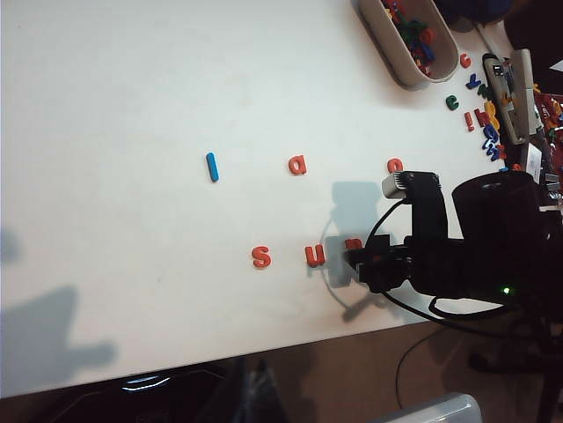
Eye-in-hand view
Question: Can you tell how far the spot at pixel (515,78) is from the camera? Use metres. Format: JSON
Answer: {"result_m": 0.692}

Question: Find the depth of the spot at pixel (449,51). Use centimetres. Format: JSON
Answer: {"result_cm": 61.8}

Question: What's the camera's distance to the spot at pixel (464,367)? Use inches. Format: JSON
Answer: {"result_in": 59.1}

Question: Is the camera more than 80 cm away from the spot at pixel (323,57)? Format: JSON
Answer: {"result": false}

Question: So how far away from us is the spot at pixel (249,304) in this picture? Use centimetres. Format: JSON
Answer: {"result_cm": 43.1}

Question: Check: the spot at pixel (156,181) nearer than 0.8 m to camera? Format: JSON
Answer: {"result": true}

